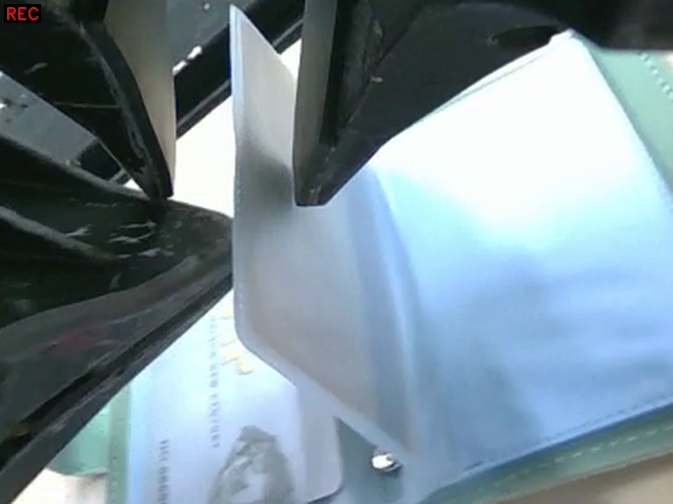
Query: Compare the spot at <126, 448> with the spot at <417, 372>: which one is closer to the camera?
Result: The spot at <417, 372>.
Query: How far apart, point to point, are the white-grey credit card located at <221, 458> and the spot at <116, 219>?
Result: Approximately 6.8 centimetres.
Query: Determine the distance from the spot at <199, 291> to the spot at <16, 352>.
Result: Approximately 5.0 centimetres.
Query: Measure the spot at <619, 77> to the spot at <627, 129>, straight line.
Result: Approximately 1.9 centimetres.
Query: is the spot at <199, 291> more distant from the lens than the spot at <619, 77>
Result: Nope.
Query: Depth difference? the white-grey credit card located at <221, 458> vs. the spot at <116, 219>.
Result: Approximately 4.2 centimetres.
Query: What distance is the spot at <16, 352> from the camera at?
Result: Approximately 8.2 centimetres.
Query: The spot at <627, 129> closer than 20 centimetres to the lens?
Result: Yep.
